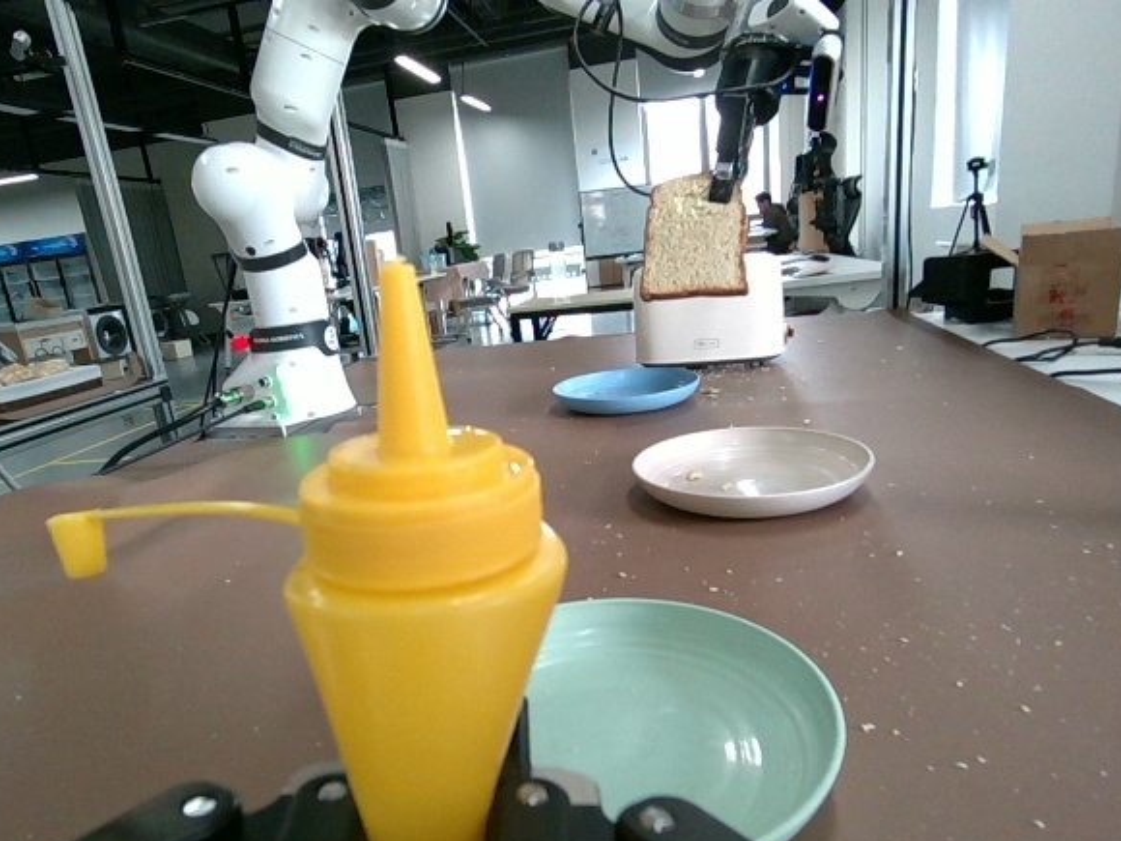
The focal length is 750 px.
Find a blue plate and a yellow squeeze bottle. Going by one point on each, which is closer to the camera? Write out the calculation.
Blue plate: at (600, 395), depth ≈ 103.5 cm
Yellow squeeze bottle: at (428, 575), depth ≈ 9.7 cm
Compare the depths: 9.7 < 103.5
Answer: yellow squeeze bottle
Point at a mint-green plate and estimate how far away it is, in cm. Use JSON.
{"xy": [660, 696], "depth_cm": 36.8}
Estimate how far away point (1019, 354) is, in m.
1.03
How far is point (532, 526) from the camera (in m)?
0.10
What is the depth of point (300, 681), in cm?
43.2
